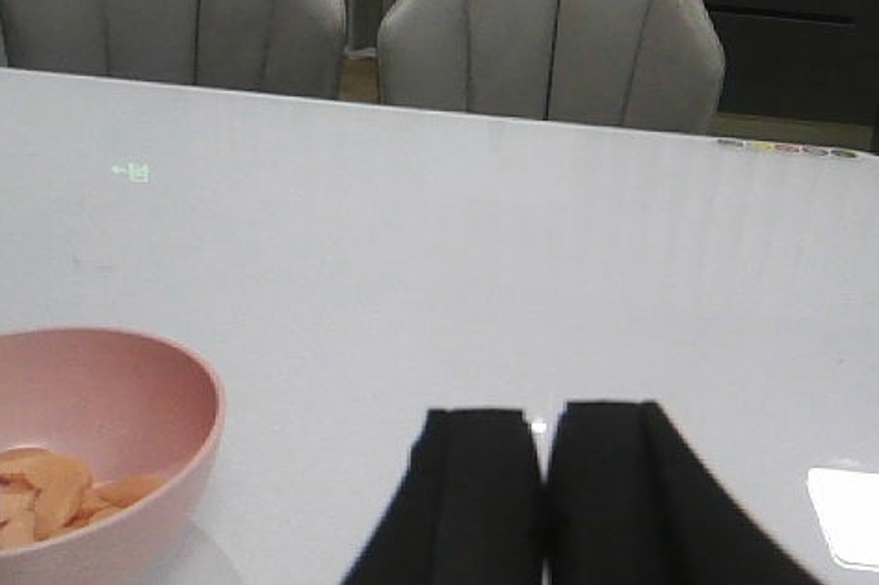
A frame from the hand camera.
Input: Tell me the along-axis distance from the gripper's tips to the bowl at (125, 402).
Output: about 23.1 centimeters
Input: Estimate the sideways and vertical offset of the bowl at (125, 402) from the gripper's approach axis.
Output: left: 16.8 centimeters, down: 13.1 centimeters
